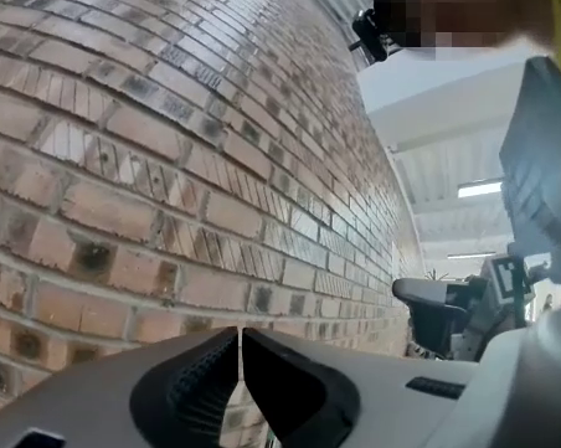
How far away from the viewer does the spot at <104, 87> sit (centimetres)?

That's 15.9 cm.

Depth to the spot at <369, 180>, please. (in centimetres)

About 91.3 cm.

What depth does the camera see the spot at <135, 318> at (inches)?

6.7 in, roughly.

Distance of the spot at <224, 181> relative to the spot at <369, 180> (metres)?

Around 0.831 m.

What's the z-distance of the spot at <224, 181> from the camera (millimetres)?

Maybe 294 mm.

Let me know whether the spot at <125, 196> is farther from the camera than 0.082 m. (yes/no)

yes

